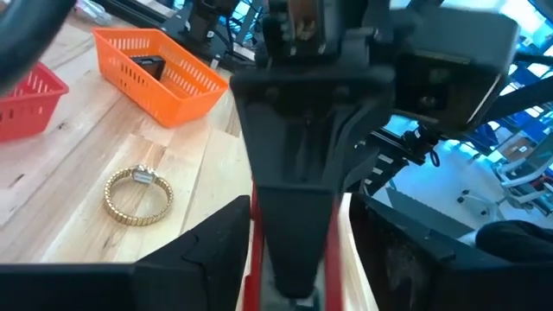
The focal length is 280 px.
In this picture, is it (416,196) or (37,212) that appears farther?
(416,196)

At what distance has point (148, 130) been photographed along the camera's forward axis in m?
0.344

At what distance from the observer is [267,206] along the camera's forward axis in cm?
10.2

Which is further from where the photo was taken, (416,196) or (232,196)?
(416,196)

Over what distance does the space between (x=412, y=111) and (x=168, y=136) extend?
29.5cm

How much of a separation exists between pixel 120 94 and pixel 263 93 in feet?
1.104

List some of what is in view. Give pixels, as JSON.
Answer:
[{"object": "gold bracelet", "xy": [138, 196]}]

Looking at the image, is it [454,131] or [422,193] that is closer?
[454,131]

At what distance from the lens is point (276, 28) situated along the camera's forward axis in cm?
9.6

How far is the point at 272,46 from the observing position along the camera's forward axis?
0.328 ft

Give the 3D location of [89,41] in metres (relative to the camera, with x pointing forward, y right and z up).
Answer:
(0.418, -0.285, 0.176)

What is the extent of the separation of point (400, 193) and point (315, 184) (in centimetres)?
274.5

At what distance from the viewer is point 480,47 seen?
0.120 meters

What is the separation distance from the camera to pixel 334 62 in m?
0.099

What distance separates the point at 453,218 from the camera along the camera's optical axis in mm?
2772

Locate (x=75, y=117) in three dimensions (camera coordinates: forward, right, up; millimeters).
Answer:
(303, -222, 44)

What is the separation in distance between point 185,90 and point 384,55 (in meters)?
0.361

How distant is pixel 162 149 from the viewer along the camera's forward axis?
33.4 centimetres
